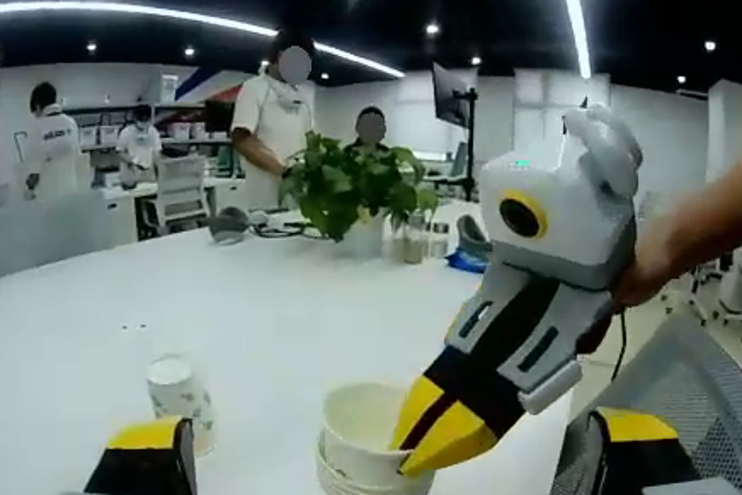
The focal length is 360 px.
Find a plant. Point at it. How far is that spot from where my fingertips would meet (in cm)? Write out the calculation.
Where the fingertips would meet: at (380, 390), depth ≈ 12.4 cm
Plant: at (339, 182), depth ≈ 80.0 cm
Ahead = object depth − fingertip depth = 80.0 − 12.4 = 67.6 cm
Right of the fingertips ≈ -10.6 cm
Down from the fingertips ≈ -20.6 cm
Straight-line distance = √(ahead² + right² + down²) = √(67.6² + (-10.6)² + (-20.6)²) = 71.5 cm
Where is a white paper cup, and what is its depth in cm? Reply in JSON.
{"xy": [177, 395], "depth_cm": 25.7}
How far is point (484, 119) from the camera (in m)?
5.506
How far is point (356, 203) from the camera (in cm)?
85.1
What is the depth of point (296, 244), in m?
1.025
